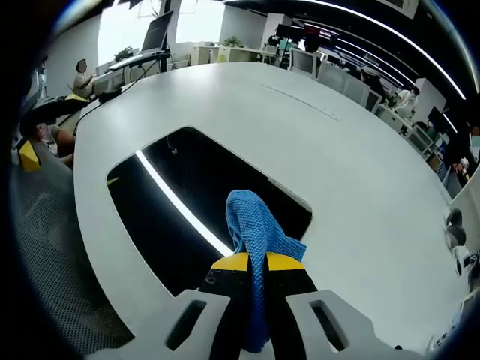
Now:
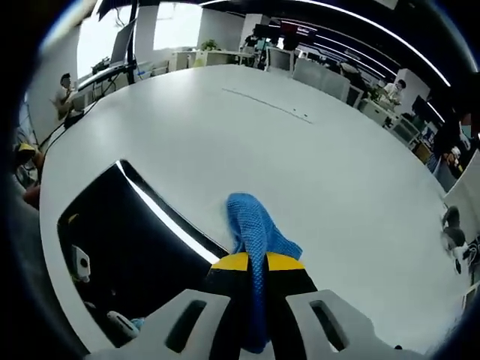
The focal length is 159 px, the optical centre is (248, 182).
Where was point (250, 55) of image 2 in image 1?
[272, 55]
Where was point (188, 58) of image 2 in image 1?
[210, 53]
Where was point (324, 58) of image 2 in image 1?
[344, 61]
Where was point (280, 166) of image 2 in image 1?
[318, 147]
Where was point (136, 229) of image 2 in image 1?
[214, 177]
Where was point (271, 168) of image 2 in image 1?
[313, 148]
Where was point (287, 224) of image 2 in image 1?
[328, 185]
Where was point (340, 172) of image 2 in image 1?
[360, 160]
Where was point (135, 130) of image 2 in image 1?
[191, 108]
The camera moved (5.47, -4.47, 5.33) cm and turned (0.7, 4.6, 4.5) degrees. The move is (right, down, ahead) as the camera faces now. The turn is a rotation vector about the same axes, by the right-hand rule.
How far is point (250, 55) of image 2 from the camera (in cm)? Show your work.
In image 1: (272, 55)
Lens distortion: too large to triangulate
Depth ≈ 281.0 cm
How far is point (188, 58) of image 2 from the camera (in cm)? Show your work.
In image 1: (210, 53)
Lens distortion: too large to triangulate
Depth ≈ 296.8 cm
